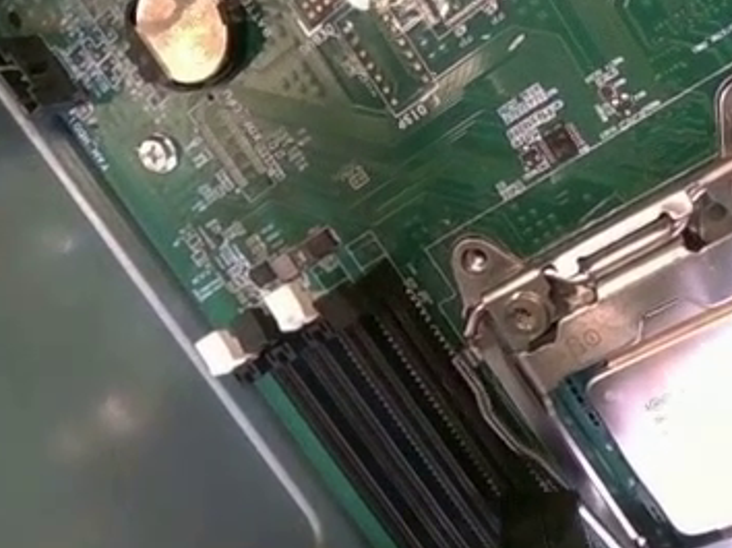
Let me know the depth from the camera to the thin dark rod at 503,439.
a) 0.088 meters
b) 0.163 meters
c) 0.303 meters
b
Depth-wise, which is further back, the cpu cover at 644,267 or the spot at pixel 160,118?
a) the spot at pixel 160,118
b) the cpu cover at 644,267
a
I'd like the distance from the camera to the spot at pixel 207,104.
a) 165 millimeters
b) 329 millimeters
a
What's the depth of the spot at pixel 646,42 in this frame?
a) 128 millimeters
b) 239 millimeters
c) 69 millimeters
a
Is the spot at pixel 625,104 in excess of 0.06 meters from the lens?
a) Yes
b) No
a
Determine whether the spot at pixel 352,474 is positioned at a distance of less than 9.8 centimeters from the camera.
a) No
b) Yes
a
